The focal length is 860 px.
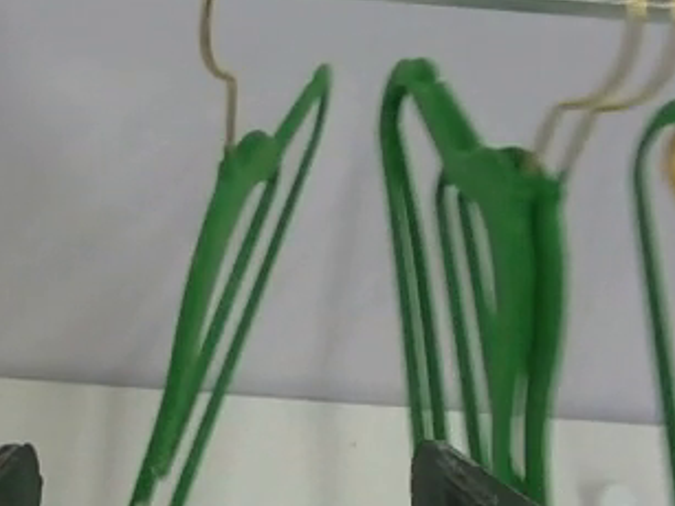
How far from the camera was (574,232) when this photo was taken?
68.2cm

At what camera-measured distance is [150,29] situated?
547mm

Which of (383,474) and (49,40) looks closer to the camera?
(49,40)

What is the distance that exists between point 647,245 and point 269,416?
34.3cm

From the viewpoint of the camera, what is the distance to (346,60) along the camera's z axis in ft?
1.872

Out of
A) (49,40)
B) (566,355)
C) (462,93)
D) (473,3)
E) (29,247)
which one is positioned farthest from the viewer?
(566,355)

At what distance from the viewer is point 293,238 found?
67.2cm

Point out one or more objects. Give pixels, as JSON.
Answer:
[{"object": "hanger", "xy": [212, 298]}]

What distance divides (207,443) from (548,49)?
41.9 centimetres

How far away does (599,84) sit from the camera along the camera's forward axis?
0.592 metres

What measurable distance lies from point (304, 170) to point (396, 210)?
0.076 m

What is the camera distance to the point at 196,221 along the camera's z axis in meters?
0.656

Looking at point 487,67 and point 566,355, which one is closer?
point 487,67

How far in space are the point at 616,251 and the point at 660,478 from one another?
237 mm

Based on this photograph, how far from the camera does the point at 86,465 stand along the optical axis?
27.90 inches

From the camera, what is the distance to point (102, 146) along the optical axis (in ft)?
1.977

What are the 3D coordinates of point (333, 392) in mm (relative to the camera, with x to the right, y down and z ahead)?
(-5, 131, 804)

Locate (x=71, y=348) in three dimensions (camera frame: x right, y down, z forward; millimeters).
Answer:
(-239, 85, 747)
